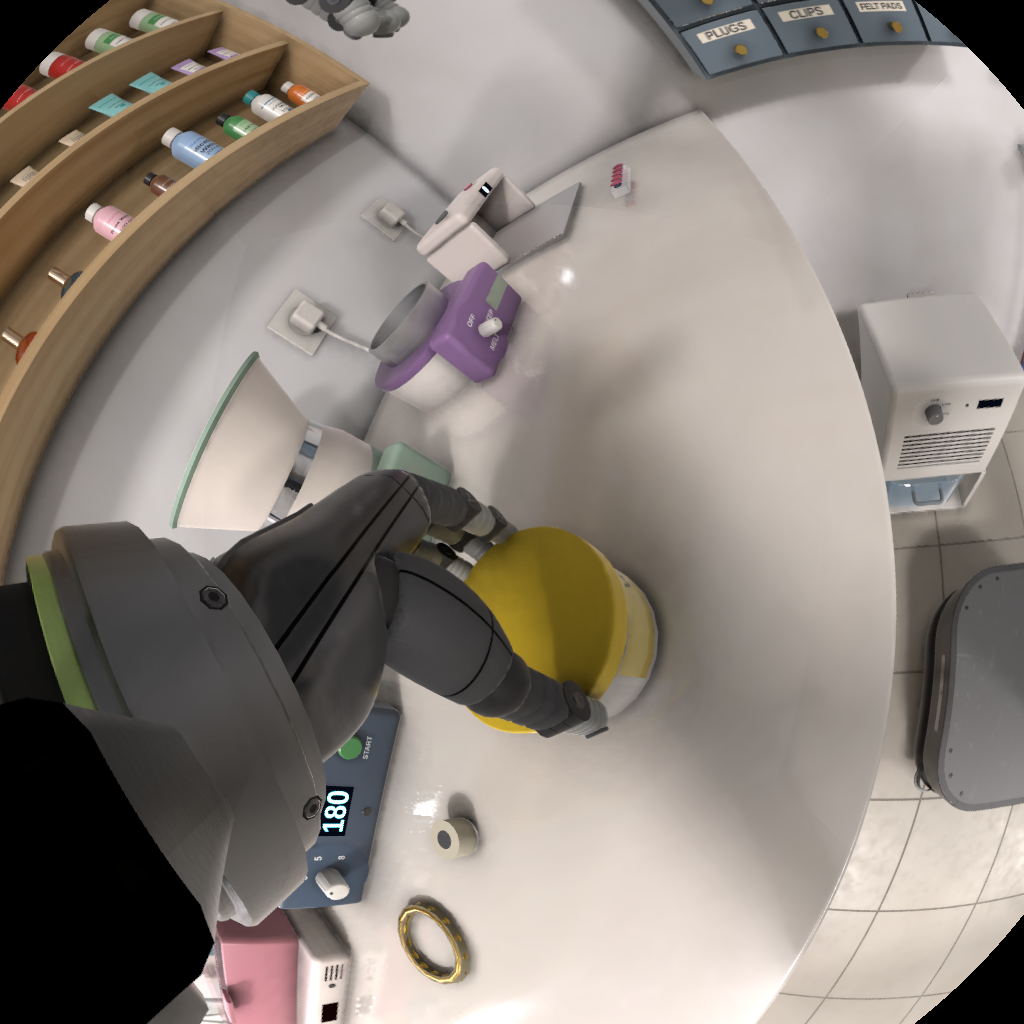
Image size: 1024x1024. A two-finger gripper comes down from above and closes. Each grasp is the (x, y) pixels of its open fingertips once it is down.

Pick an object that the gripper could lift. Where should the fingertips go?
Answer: [[408, 890], [465, 993]]

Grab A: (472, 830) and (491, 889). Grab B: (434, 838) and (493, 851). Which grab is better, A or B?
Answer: B

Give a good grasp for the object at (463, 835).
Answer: [[451, 801], [471, 871]]

